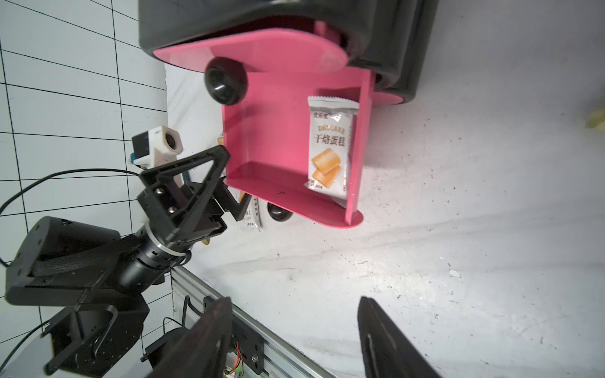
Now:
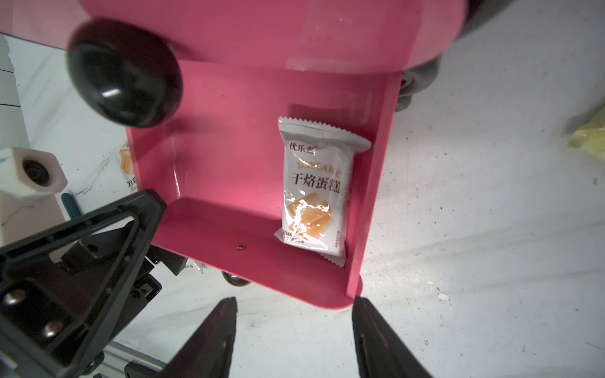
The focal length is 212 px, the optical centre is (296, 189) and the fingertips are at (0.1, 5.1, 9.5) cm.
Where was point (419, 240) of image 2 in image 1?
[432, 217]
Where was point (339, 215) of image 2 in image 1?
[345, 164]
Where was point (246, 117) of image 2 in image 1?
[291, 102]
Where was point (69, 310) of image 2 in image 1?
[179, 204]
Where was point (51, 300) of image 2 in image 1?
[173, 197]
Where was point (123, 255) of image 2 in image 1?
[205, 180]
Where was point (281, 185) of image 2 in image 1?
[307, 144]
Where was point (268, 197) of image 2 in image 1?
[302, 159]
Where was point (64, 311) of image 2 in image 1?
[177, 203]
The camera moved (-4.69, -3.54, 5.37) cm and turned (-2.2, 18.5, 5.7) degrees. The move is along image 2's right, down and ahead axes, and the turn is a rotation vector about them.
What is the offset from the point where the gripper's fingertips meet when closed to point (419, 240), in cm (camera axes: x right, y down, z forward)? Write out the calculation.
Match in image 1: (432, 217)
Lens distortion: small
Without the rotation = (432, 217) rotated by (2.2, -18.5, -5.7) degrees = (351, 197)
Parallax in x = 351 - 419 = -68 px
Pixels from centre = 351 - 296 = 55 px
Depth = (focal length * move right - pixels from centre * move ahead) / parallax = (212 * (-4.69) - 55 * 5.37) / (-68) = (-994.28 - 295.35) / (-68) = -1289.63 / (-68) = 19.0 cm
Right of the camera ≈ 11.0 cm
Down from the camera ≈ 4.3 cm
From the fingertips = (right, down, depth) - fingertips = (11.0, 4.3, 19.0) - (0.1, 5.1, 9.5) = (10.9, -0.8, 9.5) cm
If I closed now, would that point be between the fingertips? no
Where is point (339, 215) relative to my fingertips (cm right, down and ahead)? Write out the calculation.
Match in image 1: (345, 164)
Lens distortion: small
Without the rotation = (345, 164) rotated by (2.2, -18.5, -5.7) degrees = (273, 155)
Parallax in x = 273 - 339 = -66 px
Pixels from centre = 273 - 296 = -23 px
Depth = (focal length * move right - pixels from centre * move ahead) / parallax = (212 * (-4.69) - (-23) * 5.37) / (-66) = (-994.28 - (-123.51)) / (-66) = -870.77 / (-66) = 13.2 cm
Right of the camera = (x - centre x) * depth / focal length = (339 - 296) * 13.2 / 212 = 2.7 cm
Down from the camera = (y - centre y) * depth / focal length = (215 - 189) * 13.2 / 212 = 1.6 cm
From the fingertips = (right, down, depth) - fingertips = (2.7, 1.6, 13.2) - (0.1, 5.1, 9.5) = (2.6, -3.5, 3.7) cm
If I closed now, would that point be between the fingertips? no
